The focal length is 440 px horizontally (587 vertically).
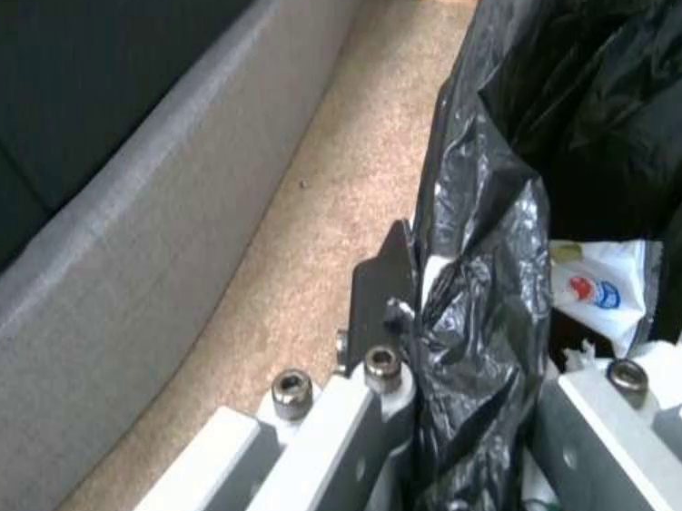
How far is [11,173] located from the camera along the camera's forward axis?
329mm

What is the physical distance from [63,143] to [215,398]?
0.222 metres

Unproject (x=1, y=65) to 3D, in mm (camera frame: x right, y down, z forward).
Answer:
(-232, -97, 306)

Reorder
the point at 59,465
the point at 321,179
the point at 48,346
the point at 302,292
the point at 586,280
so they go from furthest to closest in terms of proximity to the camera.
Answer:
the point at 321,179 > the point at 302,292 > the point at 59,465 > the point at 48,346 > the point at 586,280

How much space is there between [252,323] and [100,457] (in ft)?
0.581

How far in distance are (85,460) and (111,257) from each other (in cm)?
16.5

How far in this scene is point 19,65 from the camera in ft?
1.034

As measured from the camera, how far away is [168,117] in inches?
16.44

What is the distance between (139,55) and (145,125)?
4.6cm

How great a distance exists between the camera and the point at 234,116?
18.90 inches

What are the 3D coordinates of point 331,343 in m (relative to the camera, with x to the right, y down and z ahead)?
(-0.011, 0.069, 0.461)

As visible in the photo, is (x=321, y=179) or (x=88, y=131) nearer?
(x=88, y=131)

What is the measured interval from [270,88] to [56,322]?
0.978 feet

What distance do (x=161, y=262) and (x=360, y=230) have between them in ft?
0.745

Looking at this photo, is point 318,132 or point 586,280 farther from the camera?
point 318,132

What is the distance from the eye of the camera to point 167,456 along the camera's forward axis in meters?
0.432

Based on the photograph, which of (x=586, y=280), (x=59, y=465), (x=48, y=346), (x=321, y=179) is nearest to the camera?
(x=586, y=280)

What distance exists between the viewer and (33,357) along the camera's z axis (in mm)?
351

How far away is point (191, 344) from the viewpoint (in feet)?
1.613

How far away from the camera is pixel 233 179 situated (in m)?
0.500

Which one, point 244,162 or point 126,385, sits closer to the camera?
point 126,385

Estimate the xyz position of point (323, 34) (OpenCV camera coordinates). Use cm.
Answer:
(-2.6, -24.8, 64.9)

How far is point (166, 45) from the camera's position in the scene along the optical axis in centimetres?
41.3
